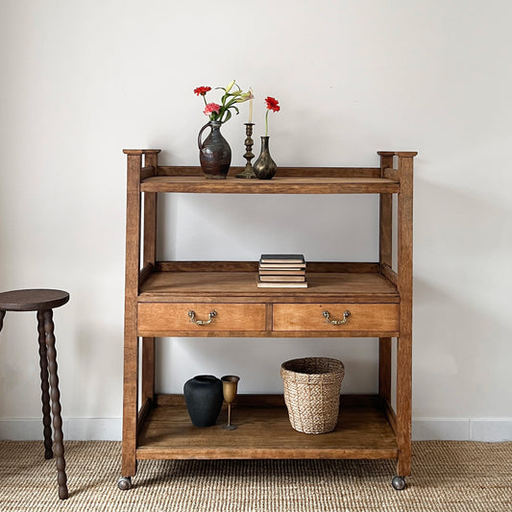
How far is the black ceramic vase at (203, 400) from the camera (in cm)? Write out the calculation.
Edge pixels: (204, 374), (204, 427)
Physical size ≈ 20.8 cm
Size in pixels = 427 - 374 = 53 px
Focal length ≈ 700 px
Depth = focal length * physical size / size in pixels = 700 * 20.8 / 53 = 274.7 cm
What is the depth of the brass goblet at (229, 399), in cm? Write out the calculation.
Edge pixels: (230, 375), (230, 430)
Physical size ≈ 21.7 cm
Size in pixels = 430 - 375 = 55 px
Depth = focal length * physical size / size in pixels = 700 * 21.7 / 55 = 276.2 cm
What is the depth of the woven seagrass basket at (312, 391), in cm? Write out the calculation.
Edge pixels: (312, 357), (312, 434)
Physical size ≈ 29.6 cm
Size in pixels = 434 - 357 = 77 px
Depth = focal length * physical size / size in pixels = 700 * 29.6 / 77 = 269.1 cm
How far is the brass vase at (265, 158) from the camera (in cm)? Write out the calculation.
Edge pixels: (261, 136), (271, 179)
Physical size ≈ 16.6 cm
Size in pixels = sqrt((271 - 261)^2 + (179 - 136)^2) = 44 px
Depth = focal length * physical size / size in pixels = 700 * 16.6 / 44 = 264.1 cm
